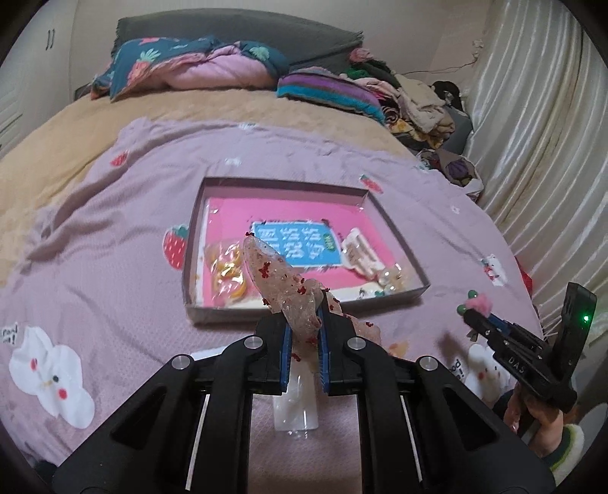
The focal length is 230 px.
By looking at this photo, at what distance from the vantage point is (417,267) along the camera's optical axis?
0.315 meters

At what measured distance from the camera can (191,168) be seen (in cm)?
38.5

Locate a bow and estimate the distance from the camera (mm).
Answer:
[283,283], 116 mm

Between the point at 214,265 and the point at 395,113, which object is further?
the point at 395,113

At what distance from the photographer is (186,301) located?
193 millimetres

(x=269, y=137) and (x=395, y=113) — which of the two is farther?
(x=395, y=113)

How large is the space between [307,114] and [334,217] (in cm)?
66.0

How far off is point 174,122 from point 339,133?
560mm

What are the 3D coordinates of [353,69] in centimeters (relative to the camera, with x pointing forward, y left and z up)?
(153.2, -41.8, 143.8)

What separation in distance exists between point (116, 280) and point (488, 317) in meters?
0.441

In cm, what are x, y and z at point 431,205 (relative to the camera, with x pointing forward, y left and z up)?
(53.1, -32.6, 9.3)

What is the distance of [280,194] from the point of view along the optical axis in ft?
1.292

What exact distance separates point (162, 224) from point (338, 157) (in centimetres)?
46.3

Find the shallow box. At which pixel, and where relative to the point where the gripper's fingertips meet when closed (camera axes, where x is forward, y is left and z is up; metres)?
(395, 243), offset (0.232, -0.150, 0.032)

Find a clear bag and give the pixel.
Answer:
(228, 272)

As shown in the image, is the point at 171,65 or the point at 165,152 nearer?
the point at 165,152

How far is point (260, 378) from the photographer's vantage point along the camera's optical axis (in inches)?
2.38

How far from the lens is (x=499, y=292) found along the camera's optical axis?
0.376 m

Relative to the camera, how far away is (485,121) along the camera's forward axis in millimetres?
1261

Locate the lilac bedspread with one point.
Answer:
[95,236]

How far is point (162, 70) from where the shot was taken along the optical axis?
739mm
